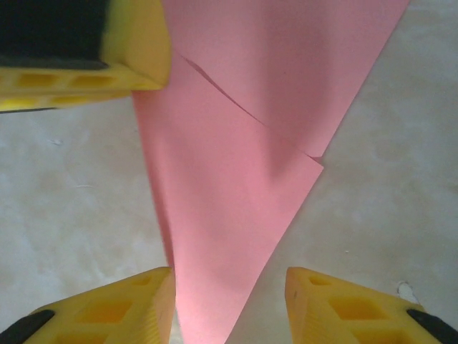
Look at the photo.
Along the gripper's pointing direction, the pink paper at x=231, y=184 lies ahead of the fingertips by 4.4 centimetres.
